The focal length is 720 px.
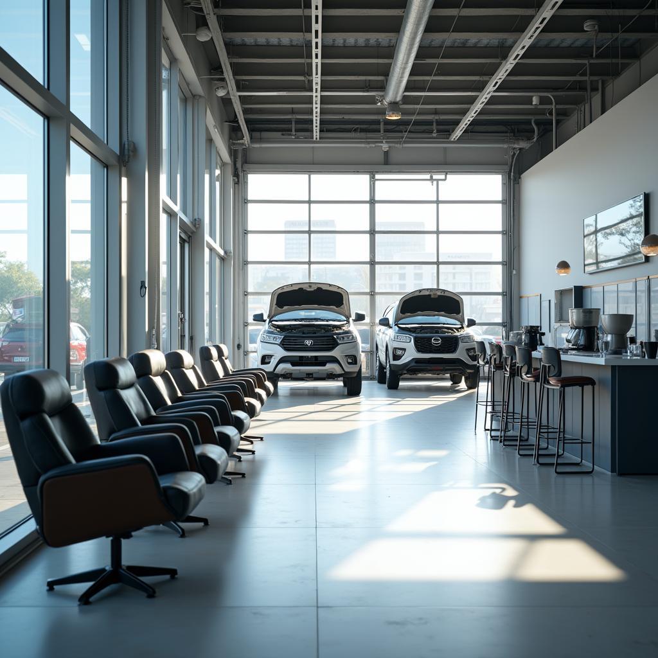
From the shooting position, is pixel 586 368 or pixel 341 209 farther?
pixel 341 209

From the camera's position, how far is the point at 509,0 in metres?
9.11

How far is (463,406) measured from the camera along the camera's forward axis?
33.2ft

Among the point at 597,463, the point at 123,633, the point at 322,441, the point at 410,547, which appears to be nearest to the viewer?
the point at 123,633

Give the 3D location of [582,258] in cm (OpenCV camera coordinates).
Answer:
(412, -114, 1175)

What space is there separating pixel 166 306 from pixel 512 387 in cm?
407

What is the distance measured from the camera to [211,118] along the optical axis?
37.1ft

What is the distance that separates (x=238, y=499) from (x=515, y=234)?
12383mm

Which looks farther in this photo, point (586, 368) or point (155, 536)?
point (586, 368)

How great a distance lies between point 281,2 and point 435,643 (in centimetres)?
881

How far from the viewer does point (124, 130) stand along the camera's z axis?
20.0ft

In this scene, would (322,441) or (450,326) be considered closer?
(322,441)

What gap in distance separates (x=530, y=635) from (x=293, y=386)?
11274 millimetres

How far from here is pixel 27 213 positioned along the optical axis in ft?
13.3

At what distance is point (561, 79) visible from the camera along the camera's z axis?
11.9 m

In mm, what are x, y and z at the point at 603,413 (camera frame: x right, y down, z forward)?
(2096, 646, 5535)

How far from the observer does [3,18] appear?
12.1 feet

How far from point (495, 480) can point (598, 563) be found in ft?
6.09

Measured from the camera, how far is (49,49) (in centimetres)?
449

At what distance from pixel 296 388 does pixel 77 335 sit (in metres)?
8.36

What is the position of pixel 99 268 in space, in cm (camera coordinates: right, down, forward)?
(-184, -48, 580)

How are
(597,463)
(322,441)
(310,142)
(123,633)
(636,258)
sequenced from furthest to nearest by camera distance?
(310,142) → (636,258) → (322,441) → (597,463) → (123,633)

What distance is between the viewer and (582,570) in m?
3.18
